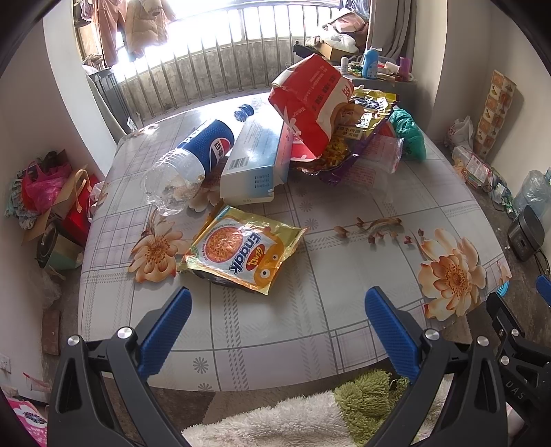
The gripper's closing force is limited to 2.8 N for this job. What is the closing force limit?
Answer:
The closing force limit is 2.8 N.
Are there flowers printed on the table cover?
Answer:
Yes, large flowers.
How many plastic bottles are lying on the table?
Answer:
There is one plastic bottle lying on the table.
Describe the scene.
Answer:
A table with a pale, floral-patterned cover holds a plastic bottle, a box and several crumpled wrappers. Blue-tipped gripper fingers reach in from the lower part of the view. Behind the table is a bright barred window or balcony, with clutter along both sides of the room.
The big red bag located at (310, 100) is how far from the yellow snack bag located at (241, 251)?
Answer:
Somewhere around 0.183 m.
